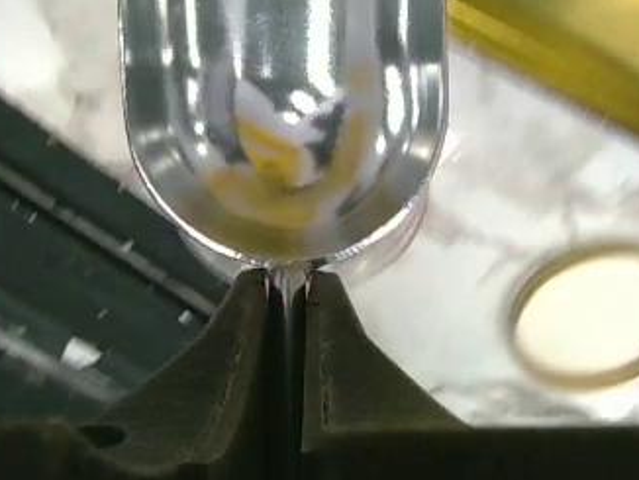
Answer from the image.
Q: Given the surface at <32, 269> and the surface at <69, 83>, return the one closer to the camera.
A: The surface at <69, 83> is the nearer one.
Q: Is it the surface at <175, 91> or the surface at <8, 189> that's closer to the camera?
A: The surface at <175, 91> is closer.
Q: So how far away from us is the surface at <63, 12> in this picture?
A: Somewhere near 26.4 centimeters.
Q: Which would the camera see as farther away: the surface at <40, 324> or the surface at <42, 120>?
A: The farther one is the surface at <40, 324>.
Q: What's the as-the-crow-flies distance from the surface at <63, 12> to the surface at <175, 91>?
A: I'd say 15.4 centimeters.
